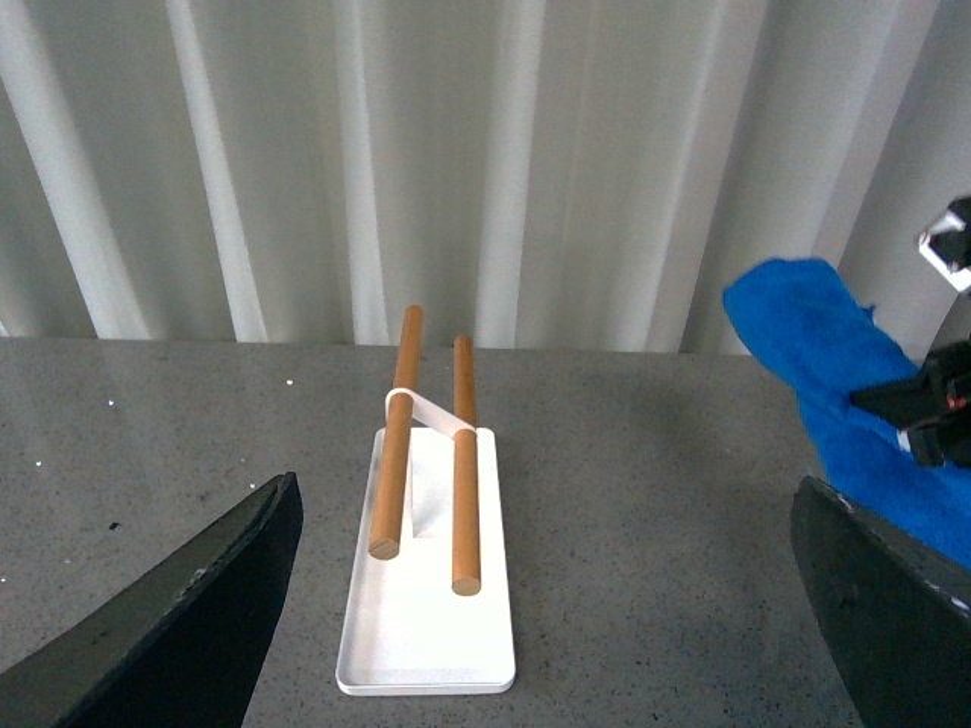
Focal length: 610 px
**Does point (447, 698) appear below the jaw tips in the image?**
Yes.

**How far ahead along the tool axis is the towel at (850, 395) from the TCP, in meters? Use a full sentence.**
In the gripper's forward direction, the gap from the tips to the towel at (850, 395) measures 0.188 meters.

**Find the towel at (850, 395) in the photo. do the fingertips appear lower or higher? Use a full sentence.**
In the photo, the fingertips appear lower than the towel at (850, 395).

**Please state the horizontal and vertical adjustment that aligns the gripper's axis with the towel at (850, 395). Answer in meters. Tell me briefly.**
Go 0.182 meters right and 0.097 meters down.

